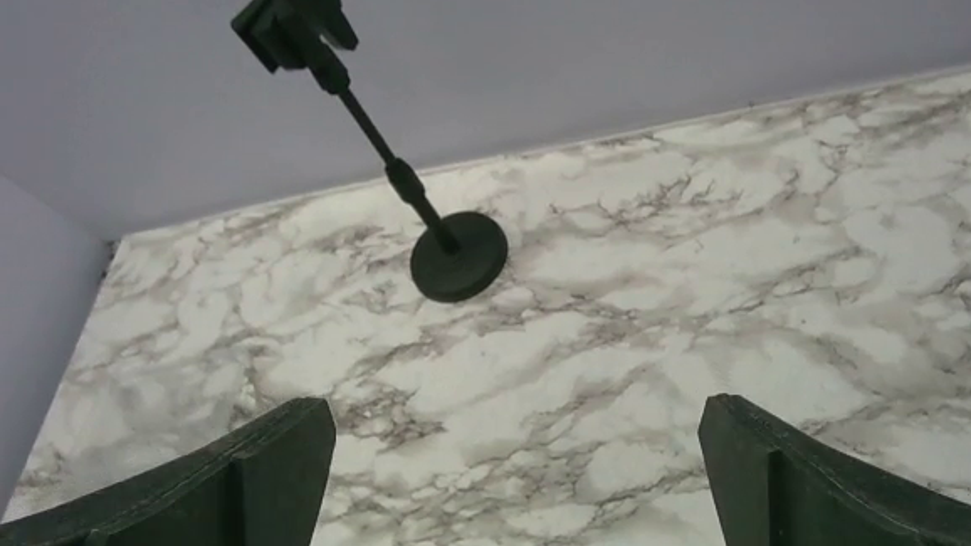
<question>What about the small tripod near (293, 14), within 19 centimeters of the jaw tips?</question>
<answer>No</answer>
